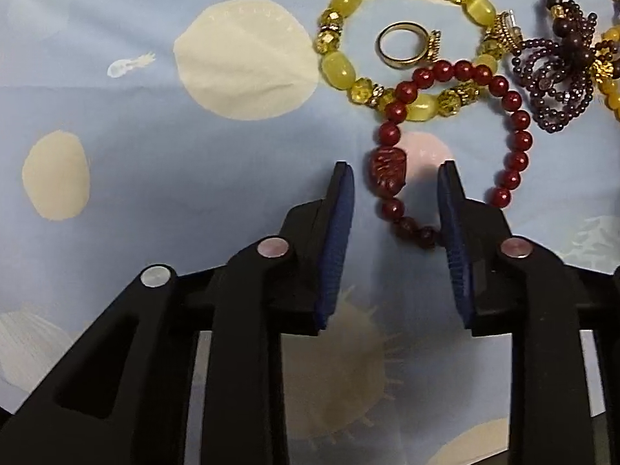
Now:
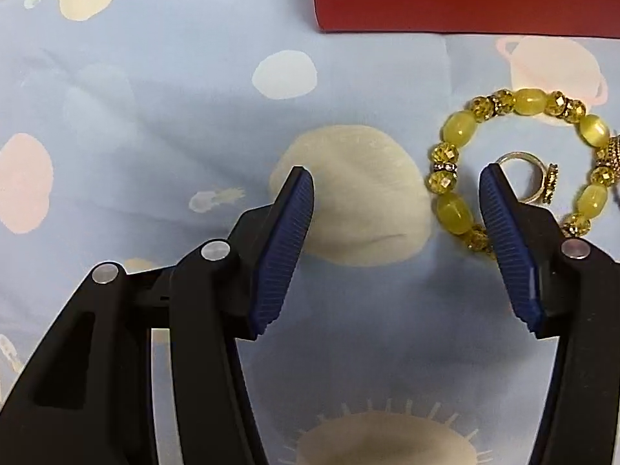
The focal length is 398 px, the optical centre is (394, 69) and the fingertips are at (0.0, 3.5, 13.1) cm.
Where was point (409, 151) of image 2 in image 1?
[300, 19]
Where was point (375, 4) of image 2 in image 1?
out of view
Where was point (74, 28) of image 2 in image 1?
out of view
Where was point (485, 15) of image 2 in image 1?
out of view
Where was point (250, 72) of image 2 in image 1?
out of view
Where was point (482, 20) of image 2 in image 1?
out of view
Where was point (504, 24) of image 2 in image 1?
out of view
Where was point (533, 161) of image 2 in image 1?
[418, 31]
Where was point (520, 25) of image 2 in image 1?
out of view
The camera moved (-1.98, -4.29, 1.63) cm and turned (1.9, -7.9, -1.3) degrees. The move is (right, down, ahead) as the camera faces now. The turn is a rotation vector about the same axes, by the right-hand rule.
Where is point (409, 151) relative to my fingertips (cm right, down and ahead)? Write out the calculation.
In image 1: (300, 19)
Lens distortion: small
Without the rotation = (300, 19) rotated by (-1.9, 7.9, 1.3) degrees = (358, 32)
Disparity in y = 32 - 151 = -119 px
Pixels from centre = 32 - 69 = -37 px
Depth = (focal length * move down - pixels from centre * move ahead) / disparity = (398 * (-4.29) - (-37) * 1.63) / (-119) = (-1707.42 - (-60.31)) / (-119) = -1647.11 / (-119) = 13.8 cm
Right of the camera = (x - centre x) * depth / focal length = (409 - 394) * 13.8 / 398 = 0.5 cm
Down from the camera = (y - centre y) * depth / focal length = (151 - 69) * 13.8 / 398 = 2.8 cm
Offset = (right, down, depth) - fingertips = (0.5, 2.8, 13.8) - (0.0, 3.5, 13.1) = (0.5, -0.7, 0.7) cm
Between the fingers? maybe
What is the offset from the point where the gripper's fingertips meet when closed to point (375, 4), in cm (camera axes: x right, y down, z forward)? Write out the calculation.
In image 1: out of view, so can't triangulate
Estimated depth ≈ 13.6 cm
Right of the camera = (x - centre x) * depth / focal length = (375 - 394) * 13.6 / 398 = -0.6 cm
Down from the camera = (y - centre y) * depth / focal length = (4 - 69) * 13.6 / 398 = -2.2 cm
Offset = (right, down, depth) - fingertips = (-0.6, -2.2, 13.6) - (0.0, 3.5, 13.1) = (-0.6, -5.7, 0.5) cm
Between the fingers? no
